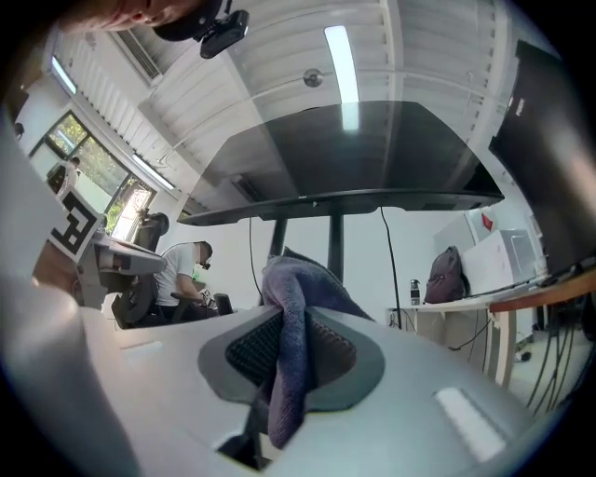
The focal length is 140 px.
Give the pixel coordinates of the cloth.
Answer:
(291,336)

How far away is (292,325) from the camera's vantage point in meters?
0.09

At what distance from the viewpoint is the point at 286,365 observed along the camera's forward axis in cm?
7.9
